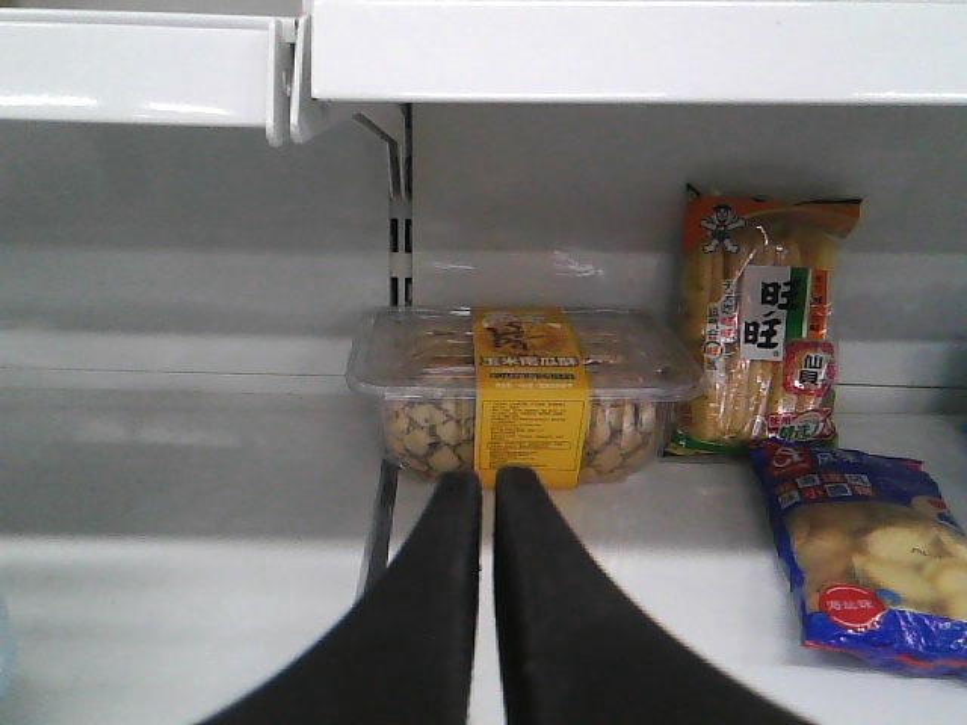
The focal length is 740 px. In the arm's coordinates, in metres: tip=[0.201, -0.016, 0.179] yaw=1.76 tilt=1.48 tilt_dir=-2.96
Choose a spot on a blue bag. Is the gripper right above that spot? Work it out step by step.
Blue bag: pixel (869, 565)
Where the gripper would land: (483, 620)
Offset right in the picture: about 0.214 m
Offset up in the picture: about 0.209 m
Picture right, in the arm's axes = (cos(yaw), sin(yaw)) = (cos(1.76), sin(1.76)) = (-0.188, 0.982)
Picture up, in the arm's axes = (-sin(yaw), cos(yaw)) = (-0.982, -0.188)
Move = offset right * picture right + offset up * picture up = 0.214 * (-0.188, 0.982) + 0.209 * (-0.982, -0.188) = (-0.245, 0.171) m
Target = tip + move = (0.201, -0.016) + (-0.245, 0.171) = (-0.044, 0.155) m
Distance to move = sqrt((-0.245)^2 + 0.171^2) = 0.299 m
Lined up (within 0.02 m)? 0.299 >= 0.02, so no
